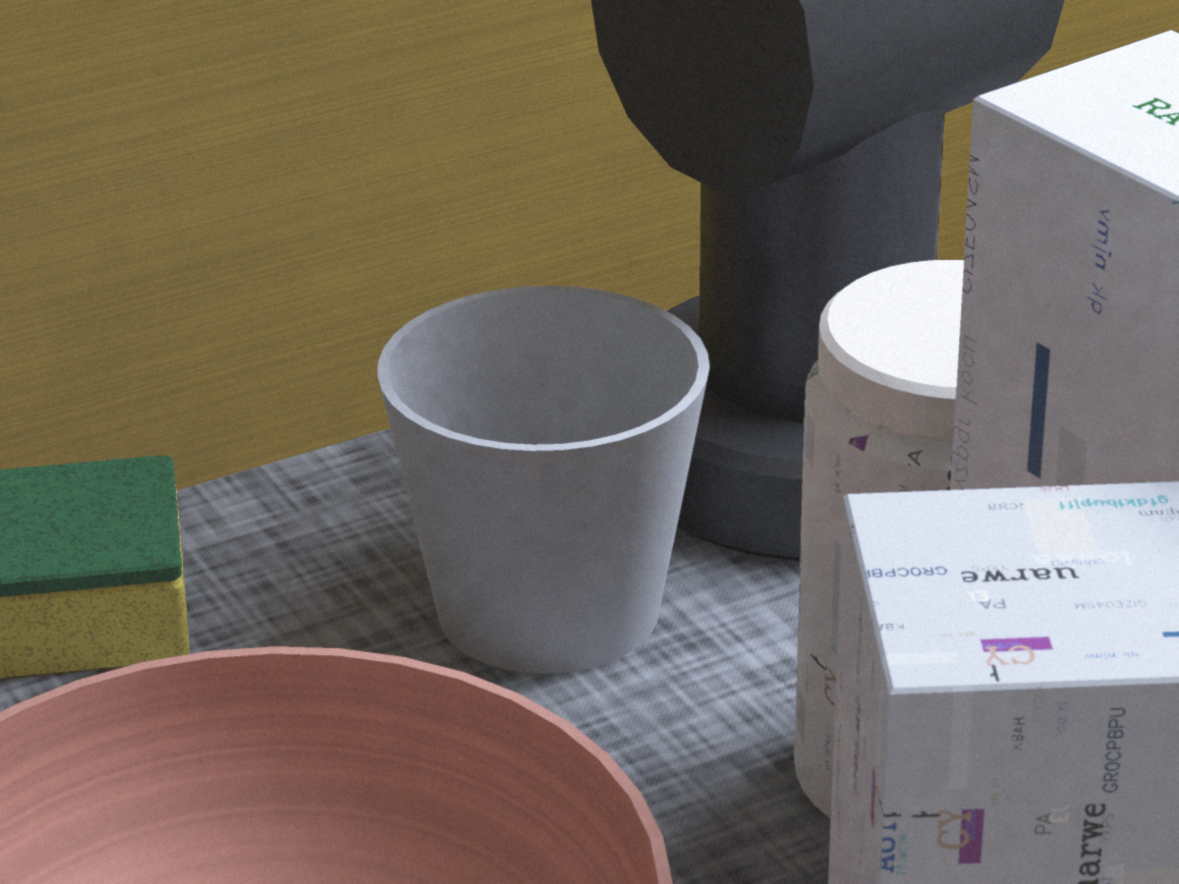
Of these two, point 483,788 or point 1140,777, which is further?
point 483,788

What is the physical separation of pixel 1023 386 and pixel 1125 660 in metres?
0.13

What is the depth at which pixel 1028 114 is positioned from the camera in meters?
0.64

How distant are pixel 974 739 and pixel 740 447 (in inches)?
14.39

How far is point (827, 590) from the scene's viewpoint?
76.5 cm

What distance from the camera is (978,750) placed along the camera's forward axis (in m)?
0.54

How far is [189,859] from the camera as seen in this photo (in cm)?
75.8

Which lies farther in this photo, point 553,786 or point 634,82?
point 634,82

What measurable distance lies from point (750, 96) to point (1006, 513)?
0.932 feet

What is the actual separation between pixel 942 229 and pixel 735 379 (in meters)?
0.48

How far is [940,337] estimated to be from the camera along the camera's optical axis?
741mm

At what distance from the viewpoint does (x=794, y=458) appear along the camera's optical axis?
895 millimetres

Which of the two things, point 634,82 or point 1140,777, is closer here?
point 1140,777

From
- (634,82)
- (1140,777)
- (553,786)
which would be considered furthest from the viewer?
(634,82)

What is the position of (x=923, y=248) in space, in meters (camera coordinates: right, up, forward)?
(0.098, 0.057, 0.900)

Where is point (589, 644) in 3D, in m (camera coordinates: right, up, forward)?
(0.000, -0.057, 0.860)

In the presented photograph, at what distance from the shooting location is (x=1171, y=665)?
0.54 meters

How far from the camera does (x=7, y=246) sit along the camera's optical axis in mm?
1139

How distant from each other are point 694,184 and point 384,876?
58.3cm

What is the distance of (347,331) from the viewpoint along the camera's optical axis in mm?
1235

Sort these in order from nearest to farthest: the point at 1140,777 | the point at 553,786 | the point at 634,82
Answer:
the point at 1140,777, the point at 553,786, the point at 634,82

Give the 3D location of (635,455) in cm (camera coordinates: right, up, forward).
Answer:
(1.2, -0.4, 82.1)

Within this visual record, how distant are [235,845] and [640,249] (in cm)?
57.1
